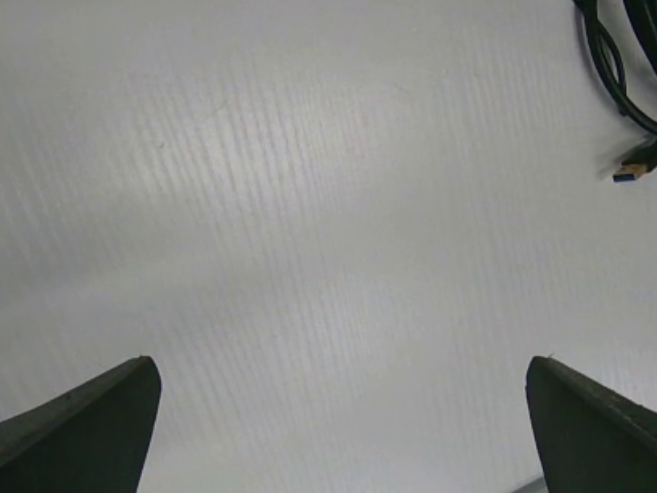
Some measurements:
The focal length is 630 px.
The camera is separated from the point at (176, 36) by 235 millimetres.
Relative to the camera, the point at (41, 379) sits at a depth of 230 millimetres.
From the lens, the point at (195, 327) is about 249 millimetres away.
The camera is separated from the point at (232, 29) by 242 millimetres.
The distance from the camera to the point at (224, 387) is 256 millimetres.
